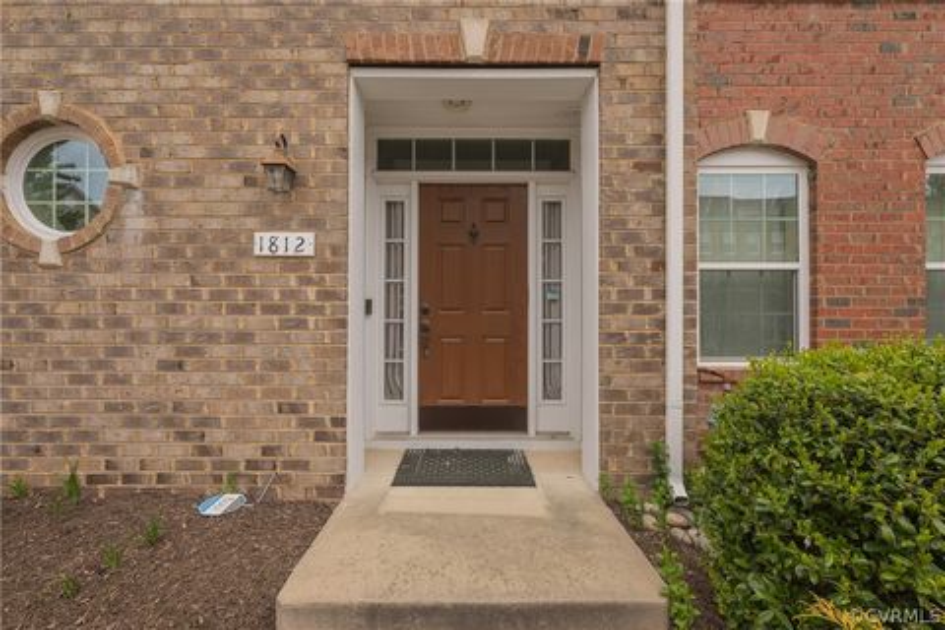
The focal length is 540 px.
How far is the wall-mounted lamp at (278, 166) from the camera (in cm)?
348.8
